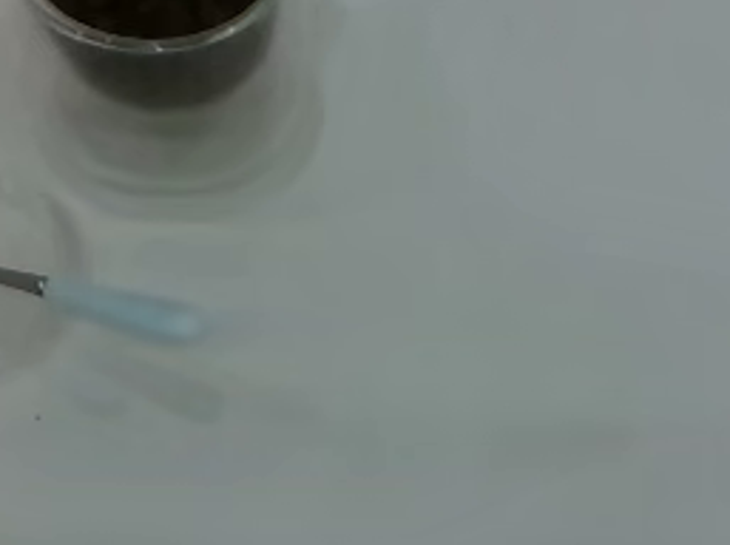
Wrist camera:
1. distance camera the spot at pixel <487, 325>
56.6 cm.
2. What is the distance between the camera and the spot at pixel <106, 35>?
53.9 cm.
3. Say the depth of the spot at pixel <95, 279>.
57.6 cm.
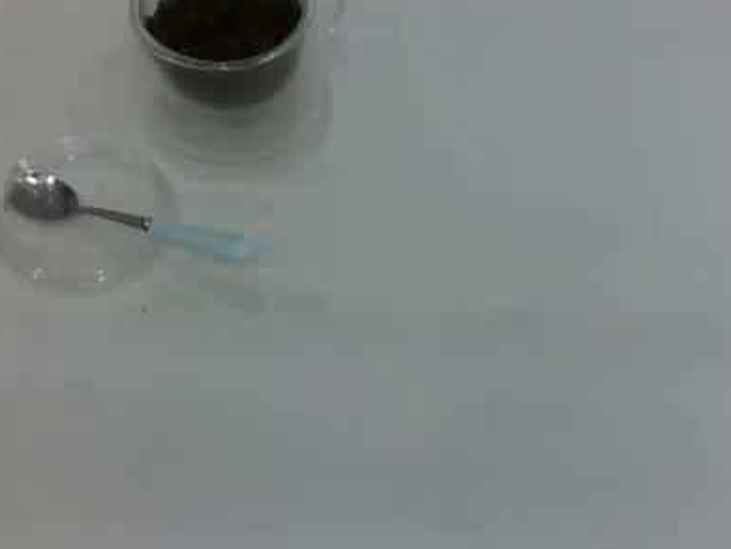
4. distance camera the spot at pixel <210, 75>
53.9 cm.
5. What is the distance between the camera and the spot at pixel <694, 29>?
65.5 cm.
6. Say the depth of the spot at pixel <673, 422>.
51.4 cm.
